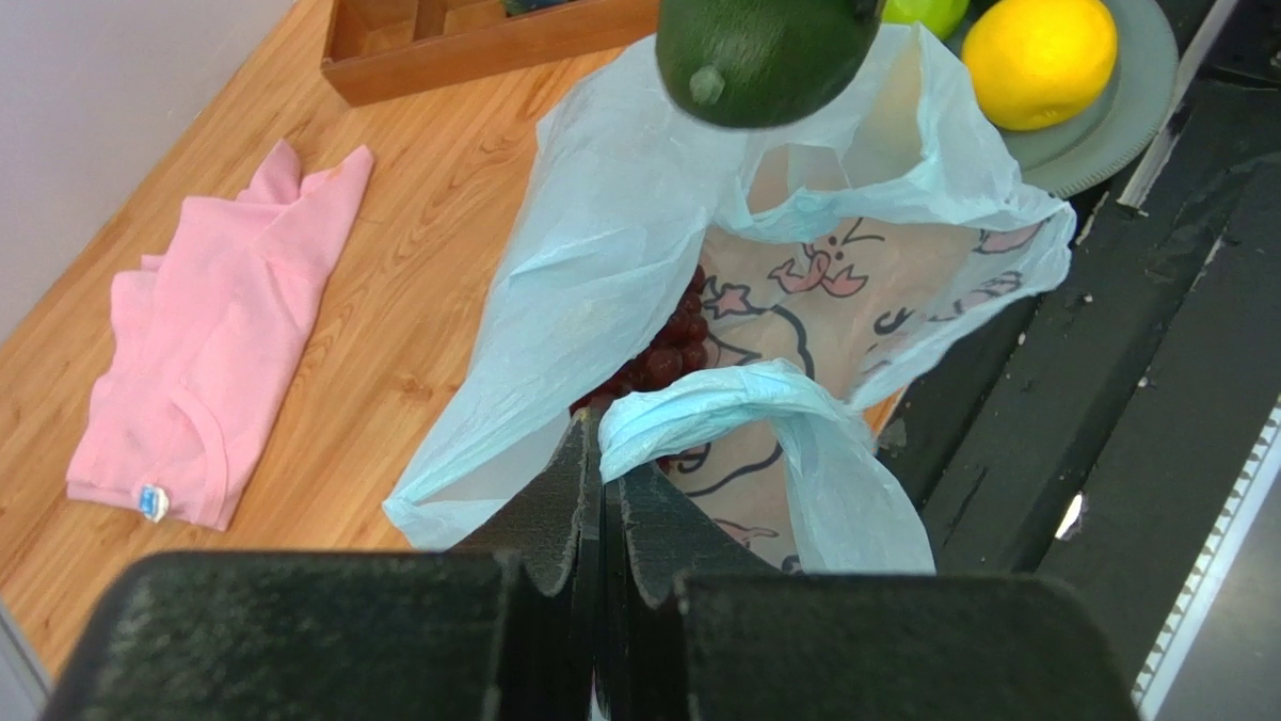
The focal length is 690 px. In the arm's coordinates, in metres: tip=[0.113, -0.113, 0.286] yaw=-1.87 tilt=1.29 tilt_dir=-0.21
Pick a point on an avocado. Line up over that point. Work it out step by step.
Avocado: pixel (756, 33)
Where the gripper would land: (748, 559)
Gap right in the image ~ 0.040 m
Gap up in the image ~ 0.081 m
Image right, in the arm's axes = (cos(yaw), sin(yaw)) = (cos(-1.87), sin(-1.87)) = (-0.295, -0.956)
Image up, in the arm's axes = (-sin(yaw), cos(yaw)) = (0.956, -0.295)
Move = gap right * image right + gap up * image up = 0.040 * (-0.295, -0.956) + 0.081 * (0.956, -0.295) = (0.066, -0.062) m
Target = tip + move = (0.113, -0.113) + (0.066, -0.062) = (0.179, -0.175) m
Length of the move = sqrt(0.066**2 + (-0.062)**2) = 0.091 m
Lined up before the move (within 0.02 m)? 0.091 >= 0.02, so no
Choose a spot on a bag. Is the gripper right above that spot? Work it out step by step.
Bag: pixel (622, 242)
Where the gripper would land: (748, 559)
Gap right in the image ~ -0.017 m
Gap up in the image ~ 0.091 m
Image right, in the arm's axes = (cos(yaw), sin(yaw)) = (cos(-1.87), sin(-1.87)) = (-0.295, -0.956)
Image up, in the arm's axes = (-sin(yaw), cos(yaw)) = (0.956, -0.295)
Move = gap right * image right + gap up * image up = -0.017 * (-0.295, -0.956) + 0.091 * (0.956, -0.295) = (0.092, -0.011) m
Target = tip + move = (0.113, -0.113) + (0.092, -0.011) = (0.205, -0.124) m
Length of the move = sqrt(0.092**2 + (-0.011)**2) = 0.093 m
Lined up (within 0.02 m)? 0.093 >= 0.02, so no
